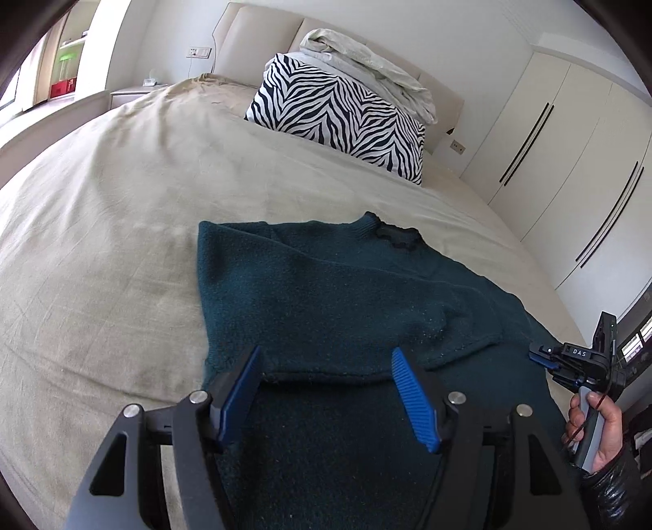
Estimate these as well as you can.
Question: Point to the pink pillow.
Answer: not in frame

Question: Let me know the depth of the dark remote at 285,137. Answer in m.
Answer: no dark remote in view

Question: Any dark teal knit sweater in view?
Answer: yes

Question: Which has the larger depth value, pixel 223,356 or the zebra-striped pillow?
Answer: zebra-striped pillow

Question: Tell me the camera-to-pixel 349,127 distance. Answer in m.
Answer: 0.630

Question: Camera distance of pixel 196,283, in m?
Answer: 0.174

